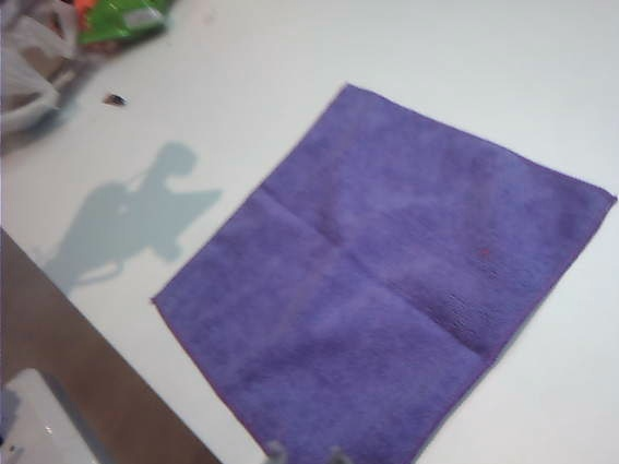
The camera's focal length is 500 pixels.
What distance separates the cloth from the camera? (in cm) Round it. Reply in plain English.
Depth: 39 cm.
I'd like to know the width of the cloth. (in cm) Round it. Reply in plain English.
Just about 30 cm.
